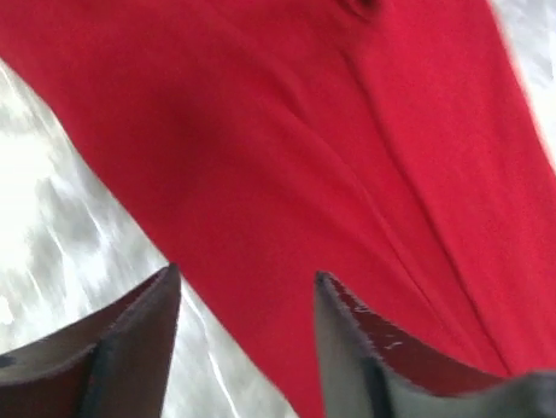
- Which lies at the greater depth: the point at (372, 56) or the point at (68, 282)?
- The point at (372, 56).
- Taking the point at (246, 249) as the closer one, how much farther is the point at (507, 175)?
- 0.070 m.
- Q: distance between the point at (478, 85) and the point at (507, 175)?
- 0.066 m.
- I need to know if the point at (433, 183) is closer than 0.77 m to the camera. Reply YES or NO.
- YES.
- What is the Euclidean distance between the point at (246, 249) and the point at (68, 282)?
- 0.094 m.
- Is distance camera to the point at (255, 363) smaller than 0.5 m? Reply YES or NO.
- YES.
